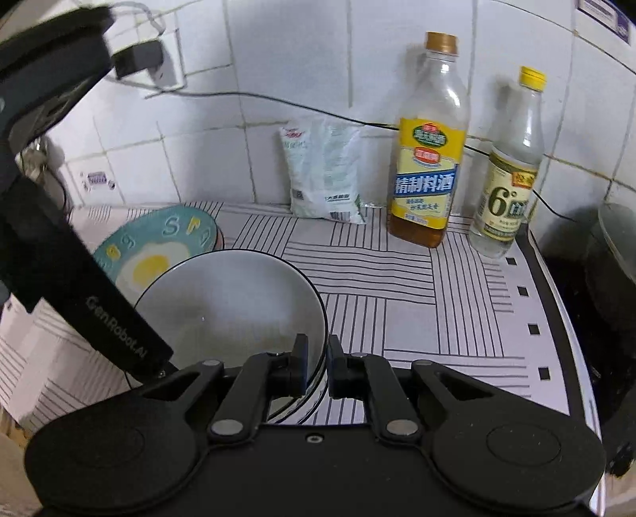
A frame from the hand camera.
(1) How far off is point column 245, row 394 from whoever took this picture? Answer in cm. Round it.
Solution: Estimated at 7 centimeters.
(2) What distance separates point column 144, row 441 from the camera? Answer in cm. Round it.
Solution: The depth is 5 centimeters.
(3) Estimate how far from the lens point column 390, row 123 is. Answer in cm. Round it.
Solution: I'd estimate 33 centimeters.
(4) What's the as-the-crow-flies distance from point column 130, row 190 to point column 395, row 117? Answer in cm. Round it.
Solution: It's about 49 centimeters.
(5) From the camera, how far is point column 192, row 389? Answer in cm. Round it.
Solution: 7 centimeters from the camera.
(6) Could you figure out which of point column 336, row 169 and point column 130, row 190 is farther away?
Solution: Probably point column 130, row 190.
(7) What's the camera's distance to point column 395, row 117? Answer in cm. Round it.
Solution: 33 centimeters.
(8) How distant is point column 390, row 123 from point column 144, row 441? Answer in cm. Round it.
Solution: I get 39 centimeters.
